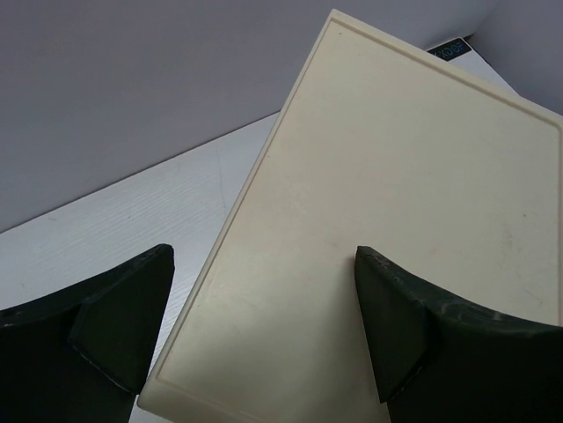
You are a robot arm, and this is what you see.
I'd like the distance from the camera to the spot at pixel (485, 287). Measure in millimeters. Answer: Roughly 160 mm.
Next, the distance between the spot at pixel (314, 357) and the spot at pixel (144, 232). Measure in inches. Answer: Roughly 11.5 in.
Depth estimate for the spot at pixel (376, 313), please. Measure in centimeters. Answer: Roughly 11.6 cm.
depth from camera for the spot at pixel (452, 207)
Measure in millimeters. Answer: Roughly 172 mm.
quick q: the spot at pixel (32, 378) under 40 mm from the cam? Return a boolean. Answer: False
